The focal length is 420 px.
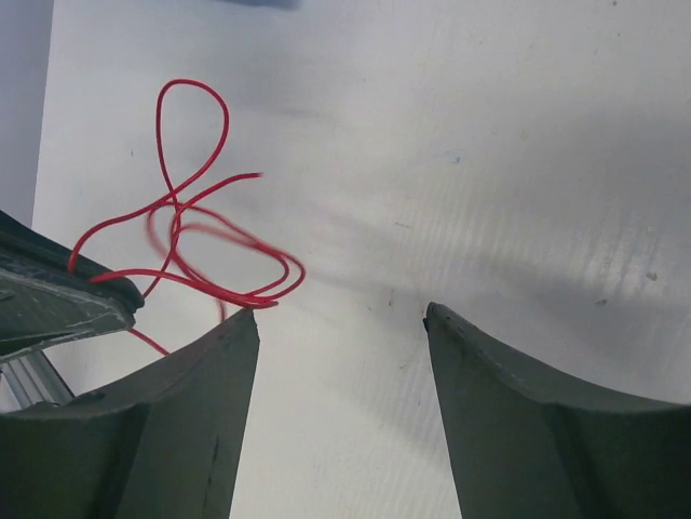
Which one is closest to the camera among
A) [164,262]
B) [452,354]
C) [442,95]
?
[452,354]

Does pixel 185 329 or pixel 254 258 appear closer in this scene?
pixel 254 258

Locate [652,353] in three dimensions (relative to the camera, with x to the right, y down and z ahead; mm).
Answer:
(98, 28, 134)

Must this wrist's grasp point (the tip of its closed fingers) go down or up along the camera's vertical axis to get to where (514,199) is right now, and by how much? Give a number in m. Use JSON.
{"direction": "up", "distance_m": 0.043}

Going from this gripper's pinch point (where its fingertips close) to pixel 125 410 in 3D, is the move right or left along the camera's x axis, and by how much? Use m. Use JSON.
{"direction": "left", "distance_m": 0.033}

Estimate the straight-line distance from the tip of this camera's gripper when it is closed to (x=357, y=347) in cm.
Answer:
6.6

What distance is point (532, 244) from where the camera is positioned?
158mm

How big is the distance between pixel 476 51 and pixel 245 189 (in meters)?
0.158

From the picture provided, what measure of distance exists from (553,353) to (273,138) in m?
0.190

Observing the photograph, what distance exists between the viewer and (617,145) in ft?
0.464

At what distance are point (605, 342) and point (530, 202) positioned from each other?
2.19 inches

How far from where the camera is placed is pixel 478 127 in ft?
0.565

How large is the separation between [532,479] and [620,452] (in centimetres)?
2.2

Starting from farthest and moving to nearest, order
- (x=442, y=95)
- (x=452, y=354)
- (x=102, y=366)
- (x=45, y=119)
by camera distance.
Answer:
(x=45, y=119) → (x=102, y=366) → (x=442, y=95) → (x=452, y=354)

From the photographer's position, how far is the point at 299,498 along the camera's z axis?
0.768 ft

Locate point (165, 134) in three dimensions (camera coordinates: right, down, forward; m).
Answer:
(-0.147, -0.106, 0.339)

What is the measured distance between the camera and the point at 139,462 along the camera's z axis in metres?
0.064

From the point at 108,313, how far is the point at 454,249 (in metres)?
0.133

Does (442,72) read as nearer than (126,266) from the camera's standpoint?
Yes

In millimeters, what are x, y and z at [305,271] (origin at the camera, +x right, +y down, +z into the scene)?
(-23, 4, 235)

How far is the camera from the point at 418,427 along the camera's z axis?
18.7 cm

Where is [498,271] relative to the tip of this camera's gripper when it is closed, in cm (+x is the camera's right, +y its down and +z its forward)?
(6.1, -1.5, 1.7)

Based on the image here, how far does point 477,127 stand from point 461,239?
0.153 ft

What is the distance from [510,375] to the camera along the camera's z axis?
0.084 meters

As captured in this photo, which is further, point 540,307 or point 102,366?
point 102,366

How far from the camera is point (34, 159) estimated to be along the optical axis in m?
0.602

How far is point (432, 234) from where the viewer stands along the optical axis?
0.607 feet
